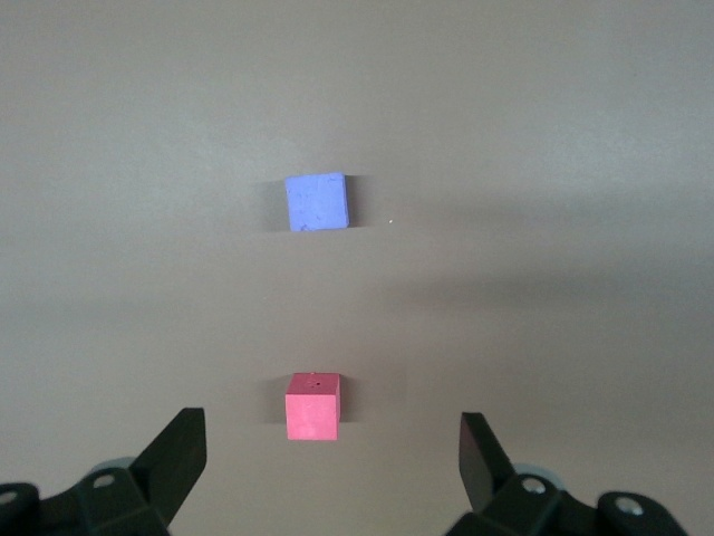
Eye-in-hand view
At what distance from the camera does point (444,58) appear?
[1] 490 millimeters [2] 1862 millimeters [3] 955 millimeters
1
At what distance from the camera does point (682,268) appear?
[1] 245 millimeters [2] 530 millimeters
2
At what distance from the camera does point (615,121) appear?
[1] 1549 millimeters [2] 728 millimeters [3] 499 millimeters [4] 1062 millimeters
3
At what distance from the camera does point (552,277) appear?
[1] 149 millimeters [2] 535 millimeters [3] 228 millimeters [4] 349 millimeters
2
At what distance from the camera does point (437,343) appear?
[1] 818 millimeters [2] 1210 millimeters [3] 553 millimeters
3
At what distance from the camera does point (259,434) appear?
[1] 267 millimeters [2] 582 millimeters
2
